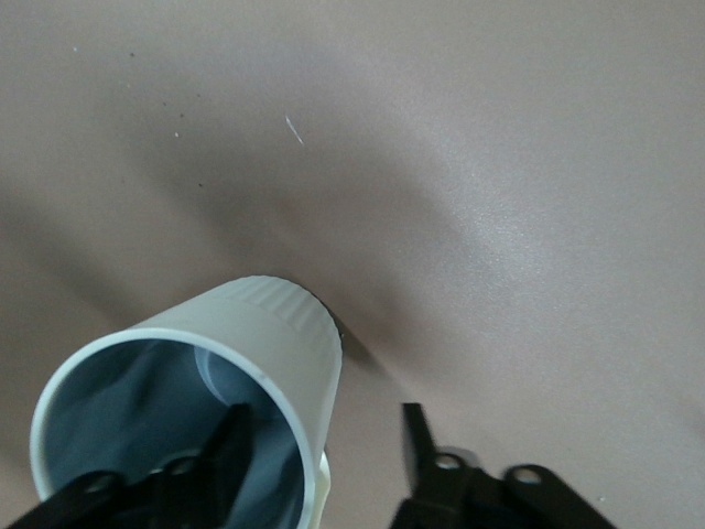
Using depth, how far is the cup seen at <277, 332> from point <257, 444>? Reply in plain English.
Answer:
~0.076 meters
Order point <367, 181> and the cup seen at <277, 332> by distance to the camera: which is closest? Reply in plain English.
Answer:
The cup seen at <277, 332> is closest.
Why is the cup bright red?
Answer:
The cup isn't red; it's white or pale on the outside.
quick check: point <295, 470> or point <582, 466> closer to cam? Reply in plain English.
Answer:
It's point <295, 470>.
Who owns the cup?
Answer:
Can't tell from the photo.
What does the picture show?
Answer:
A pale cup with a bluish-grey interior lies on its side on a plain beige-grey surface, with black gripper fingers at the bottom edge, one of them reaching into the cup's opening.
How far back from the lens is point <35, 195>? Reply in plain English.
Answer:
Estimated at 0.201 meters.
